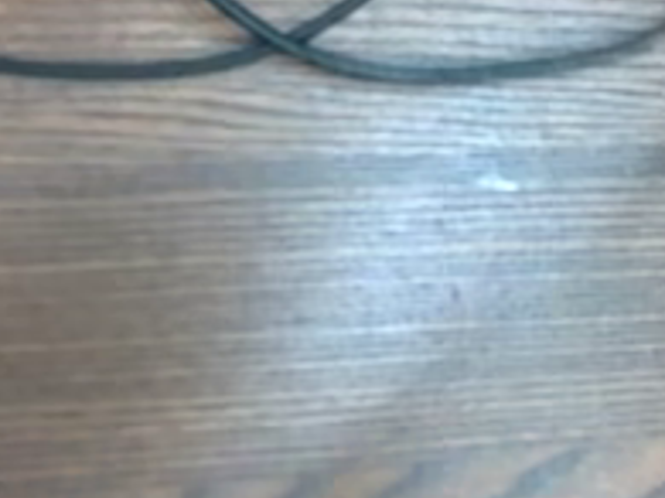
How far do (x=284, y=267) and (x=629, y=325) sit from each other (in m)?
0.106

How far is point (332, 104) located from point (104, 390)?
0.336 ft

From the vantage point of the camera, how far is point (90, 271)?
0.329 meters

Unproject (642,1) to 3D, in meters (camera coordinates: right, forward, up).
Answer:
(0.099, 0.340, 0.079)

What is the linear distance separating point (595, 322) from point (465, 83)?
8.3cm

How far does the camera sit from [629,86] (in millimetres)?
338

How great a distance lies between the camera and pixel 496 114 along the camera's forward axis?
336 millimetres

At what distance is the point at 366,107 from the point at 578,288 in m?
0.084

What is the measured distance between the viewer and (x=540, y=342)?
334mm

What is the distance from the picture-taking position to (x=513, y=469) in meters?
0.332

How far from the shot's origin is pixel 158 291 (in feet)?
1.080

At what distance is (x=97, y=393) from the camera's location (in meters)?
0.327

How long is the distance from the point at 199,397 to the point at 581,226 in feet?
0.401

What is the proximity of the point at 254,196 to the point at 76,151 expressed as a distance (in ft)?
0.164

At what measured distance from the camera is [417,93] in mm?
335

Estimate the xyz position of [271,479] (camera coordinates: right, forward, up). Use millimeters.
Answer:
(-15, 329, -65)

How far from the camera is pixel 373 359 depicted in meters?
0.331

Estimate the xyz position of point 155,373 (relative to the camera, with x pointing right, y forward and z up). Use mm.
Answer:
(-47, 329, -34)
